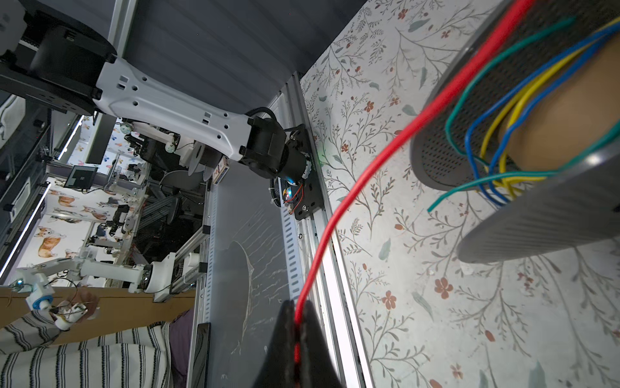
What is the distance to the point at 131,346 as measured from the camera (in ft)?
2.452

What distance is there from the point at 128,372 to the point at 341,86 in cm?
101.1

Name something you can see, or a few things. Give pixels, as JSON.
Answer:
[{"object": "red cable", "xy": [352, 198]}]

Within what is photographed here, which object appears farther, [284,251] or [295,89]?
[295,89]

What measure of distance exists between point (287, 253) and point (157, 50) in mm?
549

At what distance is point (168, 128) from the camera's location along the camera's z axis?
0.325m

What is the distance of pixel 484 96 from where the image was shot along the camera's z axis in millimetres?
120

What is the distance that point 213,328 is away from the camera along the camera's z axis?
0.561 m

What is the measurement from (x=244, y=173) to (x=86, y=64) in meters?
0.432

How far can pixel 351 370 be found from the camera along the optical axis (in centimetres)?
28.1

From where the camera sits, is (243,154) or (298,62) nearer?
(243,154)

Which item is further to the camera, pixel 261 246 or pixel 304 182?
pixel 261 246

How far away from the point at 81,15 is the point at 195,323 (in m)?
0.755

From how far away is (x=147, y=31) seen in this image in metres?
0.493

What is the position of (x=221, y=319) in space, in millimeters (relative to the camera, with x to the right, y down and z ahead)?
(-194, 304, 543)

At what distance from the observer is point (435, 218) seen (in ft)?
0.847

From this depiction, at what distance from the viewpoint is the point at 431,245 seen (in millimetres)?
253

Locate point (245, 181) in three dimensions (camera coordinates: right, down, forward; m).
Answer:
(-0.163, -0.021, 0.660)
